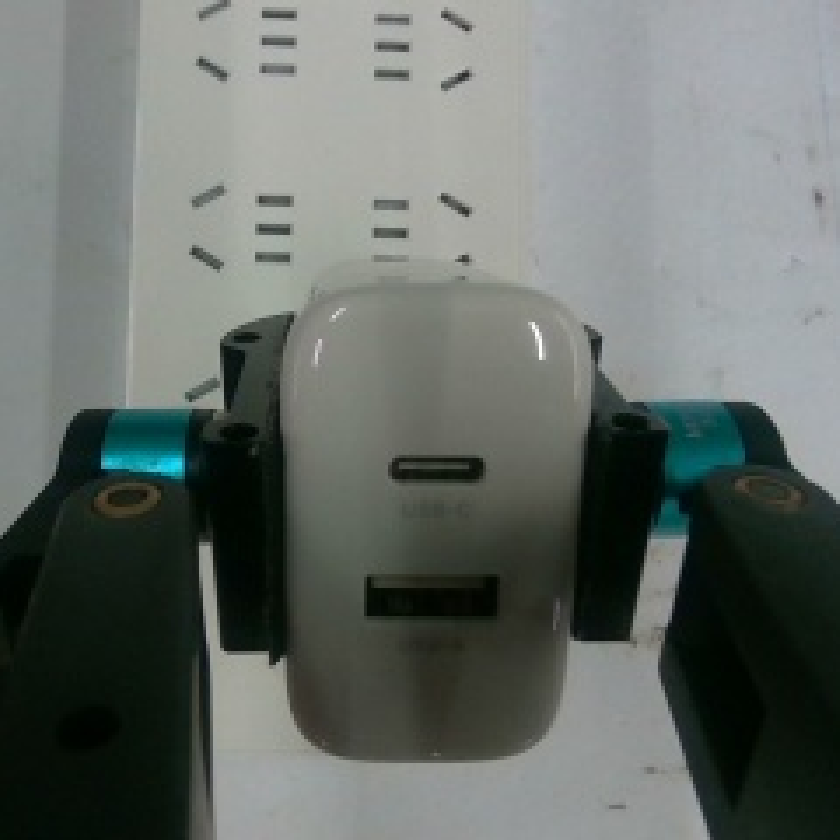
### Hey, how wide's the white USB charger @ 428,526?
Close to 1.3 inches.

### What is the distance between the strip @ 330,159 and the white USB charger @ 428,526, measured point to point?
Around 4.2 inches, point to point.

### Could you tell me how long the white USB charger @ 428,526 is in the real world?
I'd guess 2.3 inches.

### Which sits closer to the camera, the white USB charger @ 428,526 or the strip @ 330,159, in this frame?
The white USB charger is nearer the lens.

